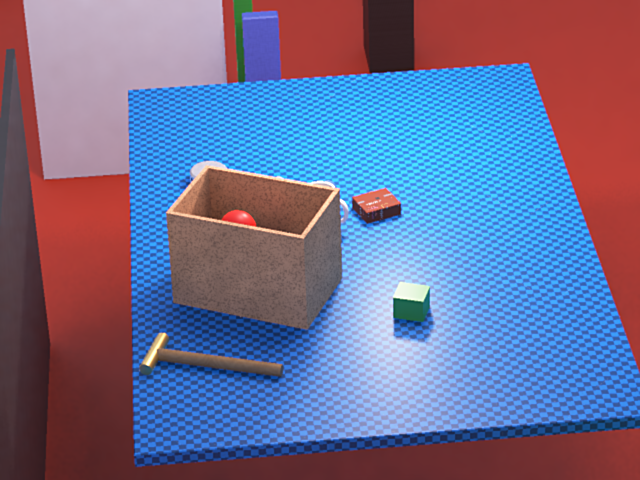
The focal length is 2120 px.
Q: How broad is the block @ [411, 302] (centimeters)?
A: Approx. 8 cm
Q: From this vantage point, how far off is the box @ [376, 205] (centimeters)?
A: Approx. 465 cm
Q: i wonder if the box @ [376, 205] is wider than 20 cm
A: No
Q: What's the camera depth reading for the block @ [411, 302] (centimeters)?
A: Approx. 430 cm
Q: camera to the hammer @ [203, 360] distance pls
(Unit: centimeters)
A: Approx. 420 cm
